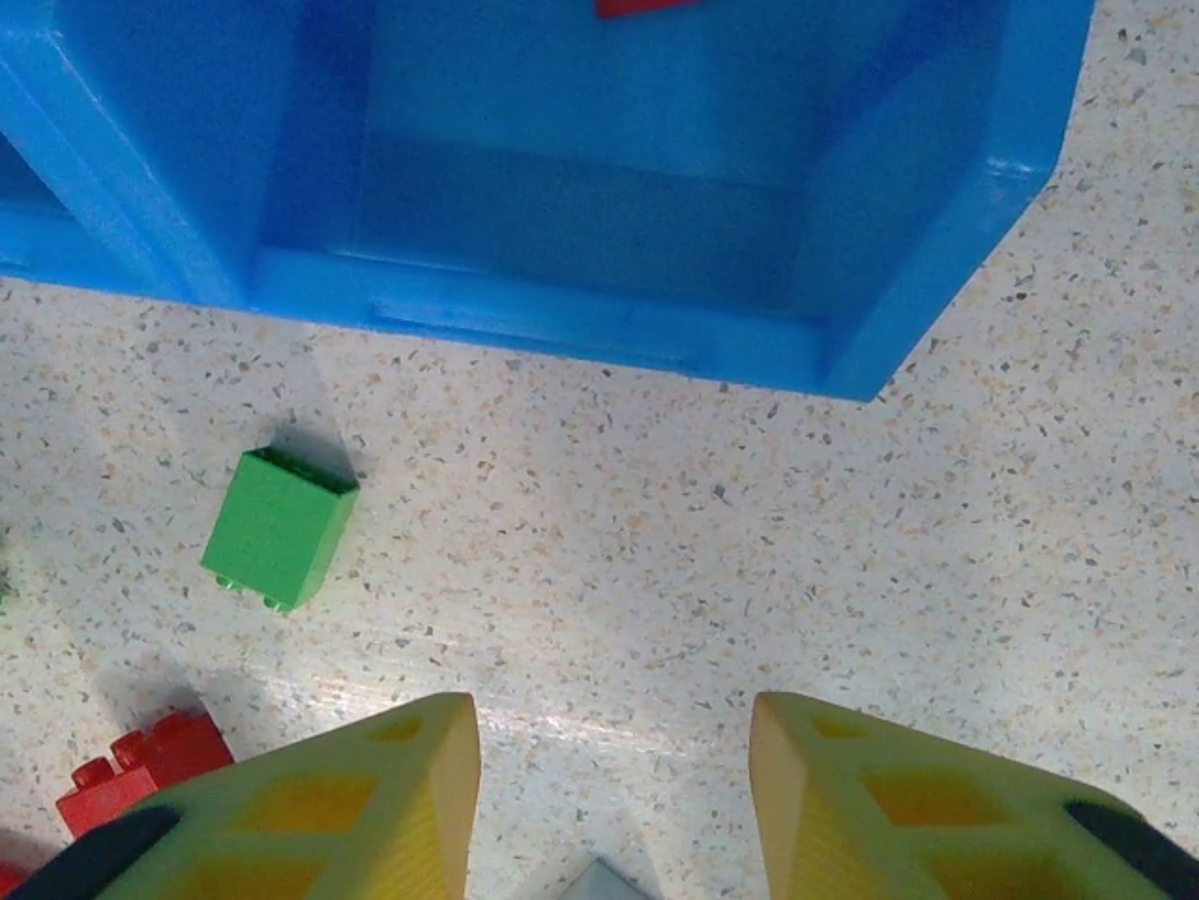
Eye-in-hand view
Going by the picture, should the green lego at (281, 524) be shifted left or right to make it more off-centre?
left
If I add a logo on one half, which half keeps it off the green lego at (281, 524), right or left?
right
